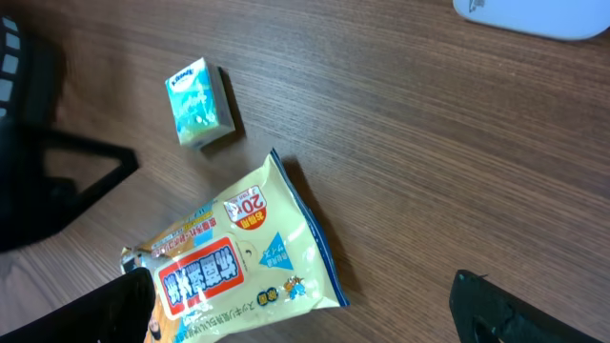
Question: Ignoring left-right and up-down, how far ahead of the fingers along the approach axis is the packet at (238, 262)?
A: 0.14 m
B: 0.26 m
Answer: A

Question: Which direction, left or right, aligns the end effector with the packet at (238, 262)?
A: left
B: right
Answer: A

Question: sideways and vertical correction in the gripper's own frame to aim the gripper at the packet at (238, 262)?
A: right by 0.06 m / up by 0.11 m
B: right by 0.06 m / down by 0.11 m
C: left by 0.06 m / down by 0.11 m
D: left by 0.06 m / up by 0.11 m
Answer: C

